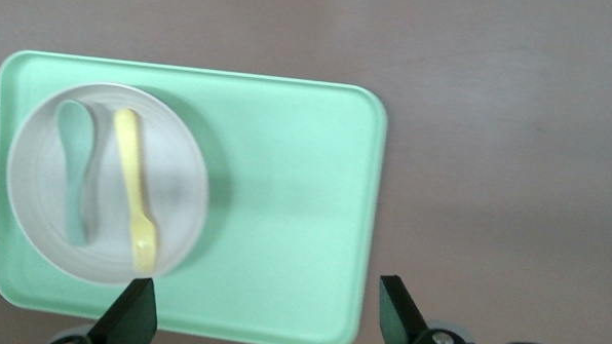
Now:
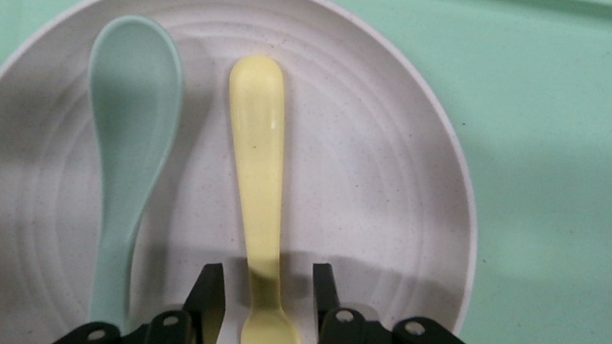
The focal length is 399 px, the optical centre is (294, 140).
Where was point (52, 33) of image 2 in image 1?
[40, 108]
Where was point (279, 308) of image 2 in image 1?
[143, 214]
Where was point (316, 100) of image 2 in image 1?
[153, 125]
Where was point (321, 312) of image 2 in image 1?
on the gripper
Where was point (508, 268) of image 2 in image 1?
[244, 195]
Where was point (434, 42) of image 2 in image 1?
[201, 97]
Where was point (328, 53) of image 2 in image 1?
[153, 106]
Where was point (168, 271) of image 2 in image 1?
[99, 201]
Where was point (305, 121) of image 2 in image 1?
[149, 134]
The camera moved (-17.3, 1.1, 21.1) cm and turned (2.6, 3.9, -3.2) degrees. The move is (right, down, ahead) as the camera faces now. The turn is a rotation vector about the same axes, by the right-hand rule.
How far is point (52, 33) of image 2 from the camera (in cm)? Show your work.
Match in image 1: (40, 108)
Lens distortion: small
Corrected for the turn = (40, 108) rotated by (-2.6, -3.9, 3.2) degrees = (3, 110)
Parallax in y = 110 - 33 = 77 px
Pixels from centre = 110 - 140 = -30 px
Depth = (focal length × move down - pixels from centre × move ahead) / parallax = (399 × 1.1 - (-30) × 21.1) / 77 = (438.9 - (-633)) / 77 = 1071.9 / 77 = 13.9 cm
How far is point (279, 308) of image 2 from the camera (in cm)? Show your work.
Match in image 1: (143, 214)
Lens distortion: small
Corrected for the turn = (143, 214) rotated by (-2.6, -3.9, 3.2) degrees = (105, 226)
Parallax in x = 105 - 279 = -174 px
Pixels from centre = 105 - 294 = -189 px
Depth = (focal length × move right - pixels from centre × move ahead) / parallax = (399 × (-17.3) - (-189) × 21.1) / (-174) = (-6902.7 - (-3987.9)) / (-174) = -2914.8 / (-174) = 16.8 cm
